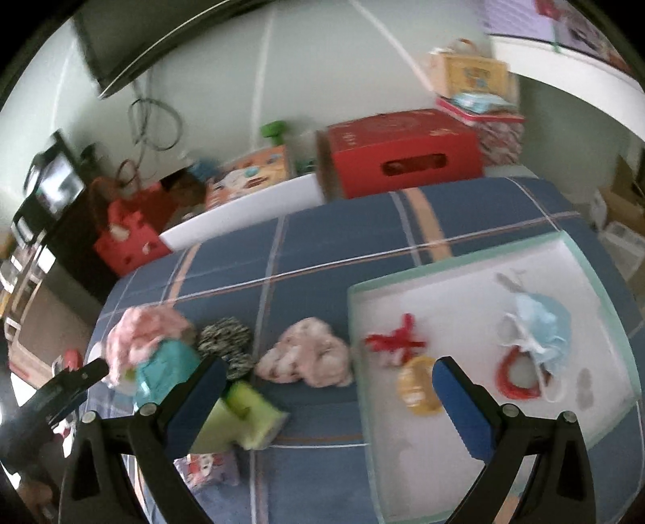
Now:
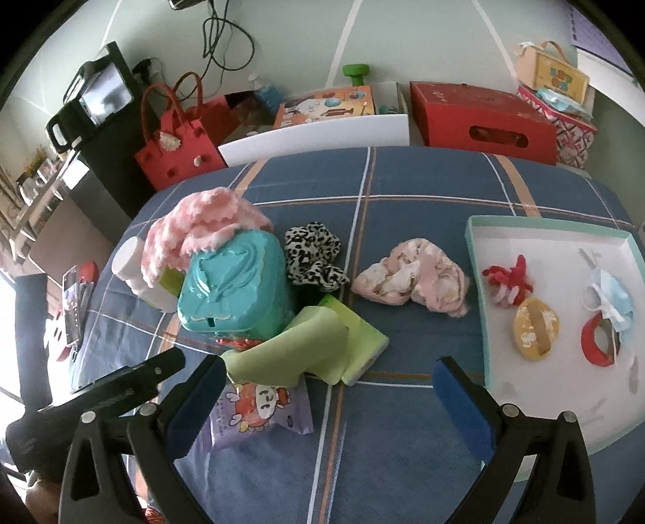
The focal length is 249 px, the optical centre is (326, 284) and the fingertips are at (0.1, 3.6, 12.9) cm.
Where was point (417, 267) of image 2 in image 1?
[297, 352]
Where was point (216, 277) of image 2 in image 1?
[152, 380]
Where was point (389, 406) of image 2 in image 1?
[296, 464]
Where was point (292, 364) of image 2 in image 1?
[208, 439]
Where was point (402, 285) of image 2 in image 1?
[288, 368]
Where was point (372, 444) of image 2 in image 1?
[288, 494]
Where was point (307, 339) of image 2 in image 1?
[211, 424]
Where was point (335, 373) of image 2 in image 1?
[246, 443]
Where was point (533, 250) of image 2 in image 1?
[433, 297]
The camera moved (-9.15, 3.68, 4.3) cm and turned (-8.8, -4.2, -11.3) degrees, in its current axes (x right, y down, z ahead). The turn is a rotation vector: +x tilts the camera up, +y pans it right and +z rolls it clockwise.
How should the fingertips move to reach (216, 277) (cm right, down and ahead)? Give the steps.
Match in image 1: (152, 380)
Lens distortion: too large to triangulate
Depth ≈ 16.7 cm
Right of the camera ≈ -7.9 cm
Down from the camera ≈ -0.5 cm
Offset = (right, down, depth) - fingertips = (-7.9, -0.5, 16.7) - (0.1, 3.6, 12.9) = (-8.0, -4.1, 3.8) cm
Between the fingers? no
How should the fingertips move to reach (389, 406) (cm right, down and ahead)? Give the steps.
Match in image 1: (296, 464)
Lens distortion: too large to triangulate
Depth ≈ 17.1 cm
Right of the camera ≈ 4.8 cm
Down from the camera ≈ 9.4 cm
Offset = (right, down, depth) - fingertips = (4.8, 9.4, 17.1) - (0.1, 3.6, 12.9) = (4.7, 5.8, 4.2) cm
Between the fingers? no
